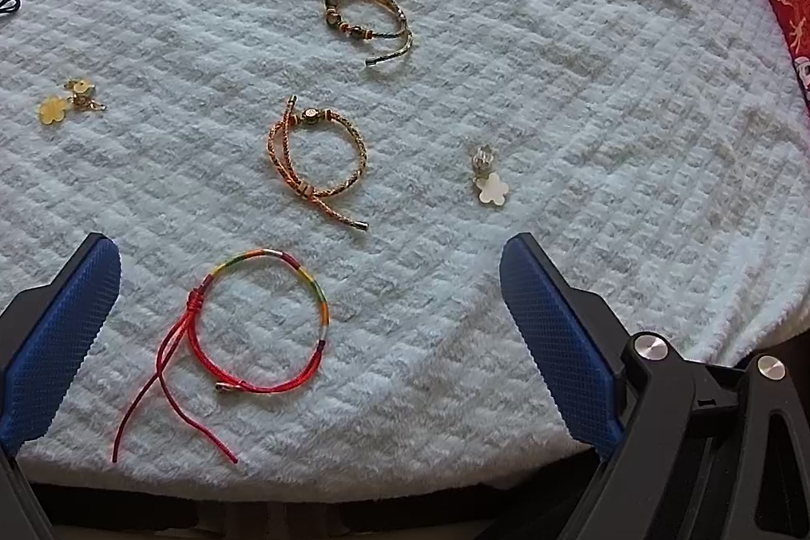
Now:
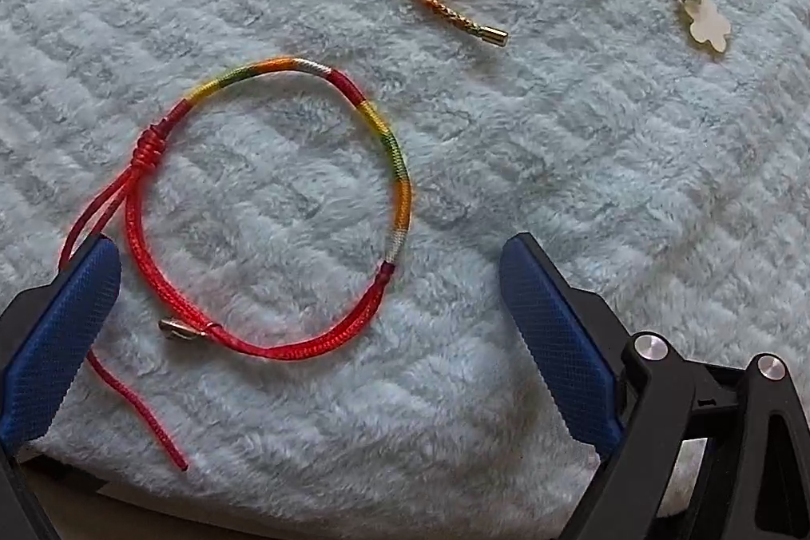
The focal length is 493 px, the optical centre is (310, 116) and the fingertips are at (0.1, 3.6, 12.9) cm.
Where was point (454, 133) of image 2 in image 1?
[345, 277]
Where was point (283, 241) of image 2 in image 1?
[270, 337]
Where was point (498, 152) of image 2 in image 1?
[368, 282]
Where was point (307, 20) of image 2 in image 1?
[266, 228]
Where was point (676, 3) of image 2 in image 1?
[472, 182]
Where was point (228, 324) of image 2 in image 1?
[249, 380]
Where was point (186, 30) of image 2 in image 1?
[201, 236]
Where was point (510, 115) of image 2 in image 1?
[373, 264]
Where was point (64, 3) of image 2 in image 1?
[121, 219]
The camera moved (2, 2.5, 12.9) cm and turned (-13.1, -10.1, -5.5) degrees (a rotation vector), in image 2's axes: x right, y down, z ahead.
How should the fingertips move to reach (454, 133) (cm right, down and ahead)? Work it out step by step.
In image 1: (345, 277)
Lens distortion: too large to triangulate
Depth ≈ 11.7 cm
Right of the camera = (x − centre x) × depth / focal length = (454 − 310) × 11.7 / 493 = 3.4 cm
Down from the camera = (y − centre y) × depth / focal length = (133 − 116) × 11.7 / 493 = 0.4 cm
From the fingertips = (right, down, depth) − fingertips = (3.4, 0.4, 11.7) − (0.1, 3.6, 12.9) = (3.3, -3.2, -1.2) cm
Between the fingers? no
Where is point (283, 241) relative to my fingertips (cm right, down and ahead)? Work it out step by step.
In image 1: (270, 337)
Lens distortion: too large to triangulate
Depth ≈ 11.4 cm
Right of the camera = (x − centre x) × depth / focal length = (283 − 310) × 11.4 / 493 = -0.6 cm
Down from the camera = (y − centre y) × depth / focal length = (241 − 116) × 11.4 / 493 = 2.9 cm
From the fingertips = (right, down, depth) − fingertips = (-0.6, 2.9, 11.4) − (0.1, 3.6, 12.9) = (-0.7, -0.7, -1.5) cm
Between the fingers? maybe
